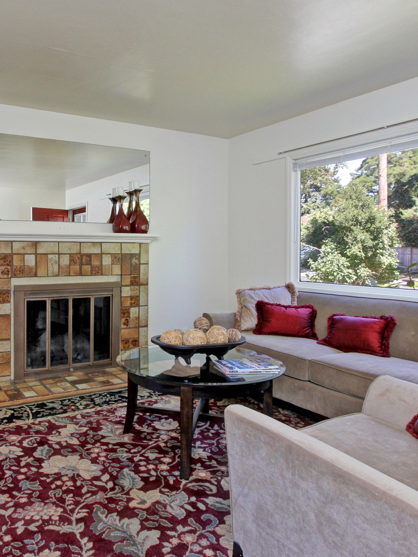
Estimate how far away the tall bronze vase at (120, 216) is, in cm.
443.0
